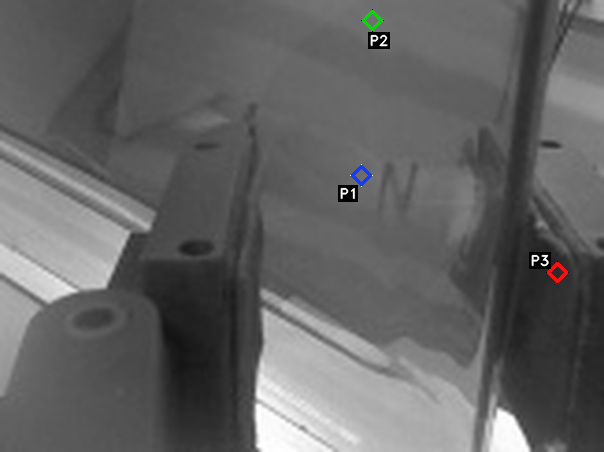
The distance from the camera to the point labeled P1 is nine centimetres.
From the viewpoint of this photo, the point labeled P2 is eight centimetres away.
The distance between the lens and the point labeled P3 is eight centimetres.
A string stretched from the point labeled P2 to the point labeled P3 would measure three centimetres.
